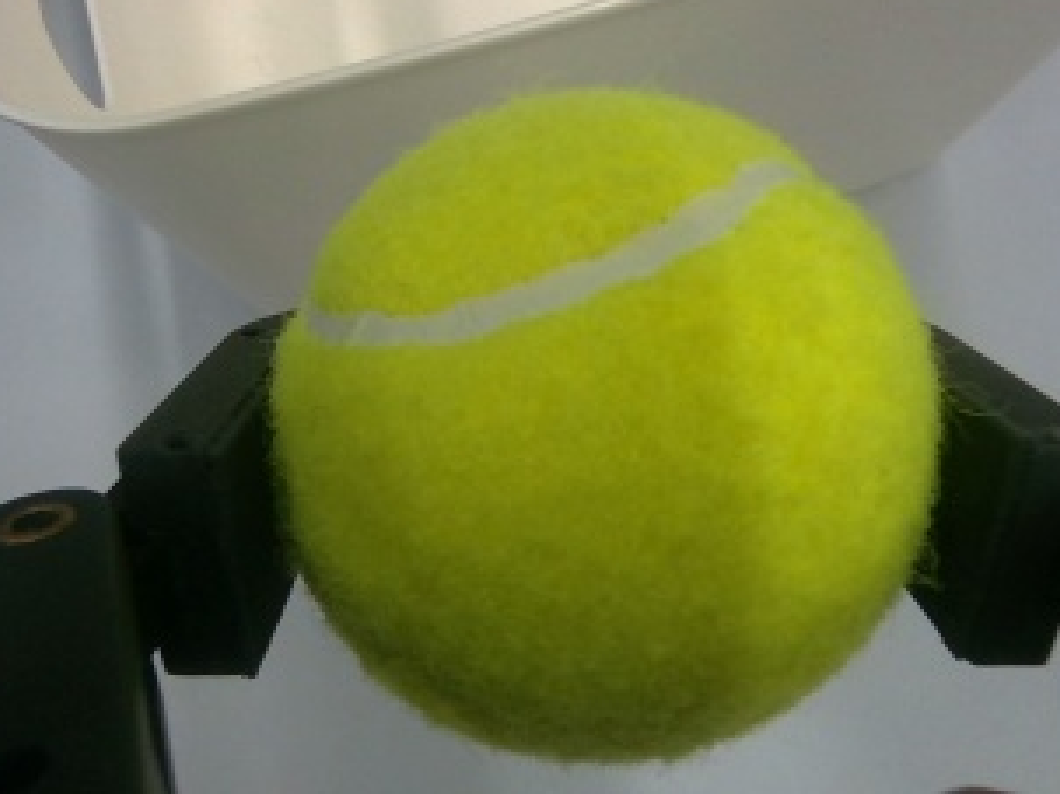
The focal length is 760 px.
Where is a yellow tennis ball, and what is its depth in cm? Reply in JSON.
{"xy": [606, 428], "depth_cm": 6.2}
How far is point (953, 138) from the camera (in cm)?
23.0
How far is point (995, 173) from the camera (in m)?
0.265
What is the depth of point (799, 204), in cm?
7.0
